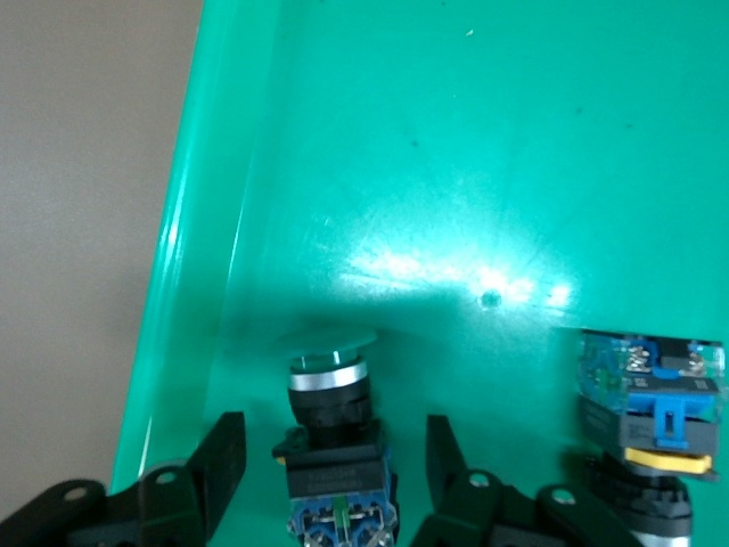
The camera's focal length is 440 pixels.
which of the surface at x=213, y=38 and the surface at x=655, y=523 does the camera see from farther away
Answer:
The surface at x=213, y=38
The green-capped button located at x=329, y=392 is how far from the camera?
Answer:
Roughly 147mm
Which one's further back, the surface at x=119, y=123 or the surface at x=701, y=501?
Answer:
The surface at x=119, y=123
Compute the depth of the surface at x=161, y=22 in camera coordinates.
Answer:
Roughly 194mm
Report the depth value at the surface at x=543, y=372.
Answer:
Roughly 169mm
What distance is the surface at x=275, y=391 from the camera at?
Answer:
Roughly 178mm
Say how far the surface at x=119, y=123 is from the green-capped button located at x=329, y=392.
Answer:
Roughly 151mm
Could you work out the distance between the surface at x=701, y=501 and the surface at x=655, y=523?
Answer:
Roughly 46mm
